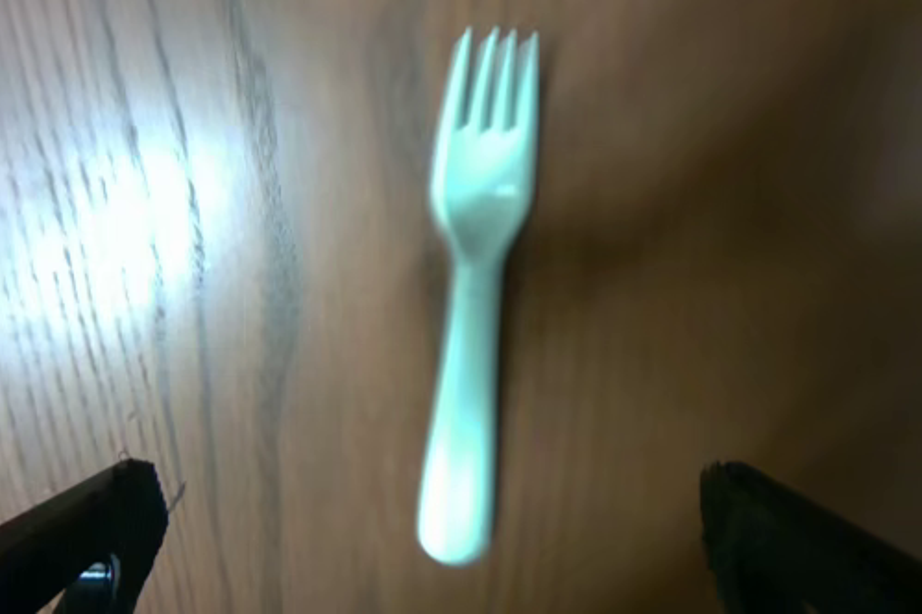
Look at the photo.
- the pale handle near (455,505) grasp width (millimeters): 19
